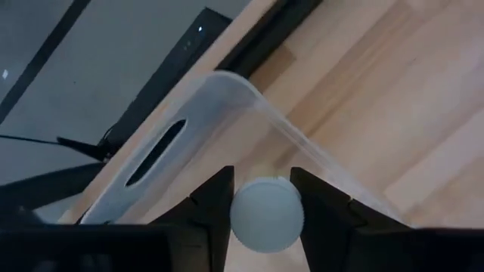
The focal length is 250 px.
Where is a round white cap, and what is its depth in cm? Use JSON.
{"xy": [266, 215], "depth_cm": 7.7}
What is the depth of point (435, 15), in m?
0.155
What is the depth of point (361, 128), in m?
0.170
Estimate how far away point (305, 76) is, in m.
0.173
